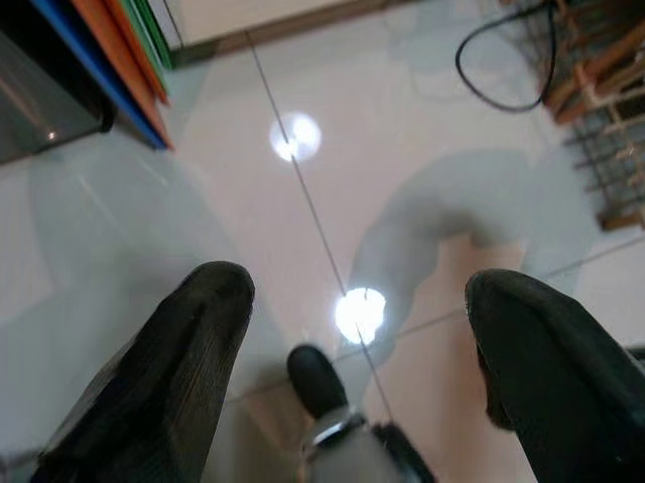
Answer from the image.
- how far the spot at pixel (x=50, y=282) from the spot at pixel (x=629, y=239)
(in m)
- 0.976 m.
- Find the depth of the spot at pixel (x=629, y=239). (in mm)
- 715 mm.
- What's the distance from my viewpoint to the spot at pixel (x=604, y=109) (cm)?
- 75.1 cm.
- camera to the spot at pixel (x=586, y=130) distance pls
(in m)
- 0.730 m.
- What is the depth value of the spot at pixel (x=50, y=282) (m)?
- 0.630 m.
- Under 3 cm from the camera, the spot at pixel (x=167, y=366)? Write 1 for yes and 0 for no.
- 0
